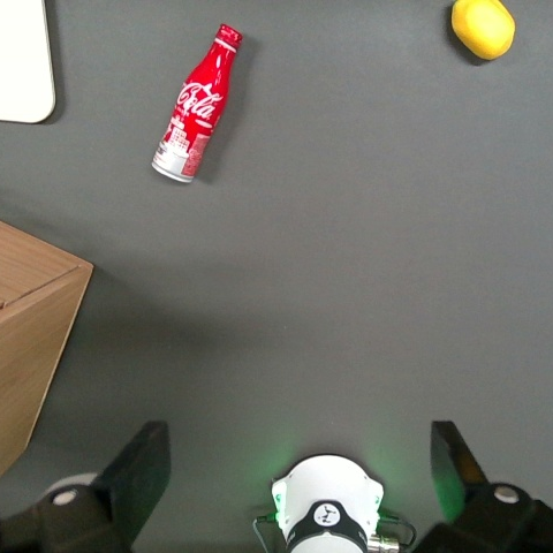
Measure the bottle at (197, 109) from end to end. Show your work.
Physical size ≈ 18.5 cm
Edges: (168, 176), (232, 29)
Apparent size = sqrt((232 - 168)^2 + (176 - 29)^2) = 160 px
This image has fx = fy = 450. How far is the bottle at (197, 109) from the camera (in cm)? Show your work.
Depth = focal length * physical size / apparent size = 450 * 18.5 / 160 = 52.0 cm
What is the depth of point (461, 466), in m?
0.11
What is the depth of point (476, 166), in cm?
58.3
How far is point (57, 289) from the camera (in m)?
0.55
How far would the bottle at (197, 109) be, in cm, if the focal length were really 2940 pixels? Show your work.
Depth = focal length * physical size / apparent size = 2940 * 18.5 / 160 = 339.9 cm
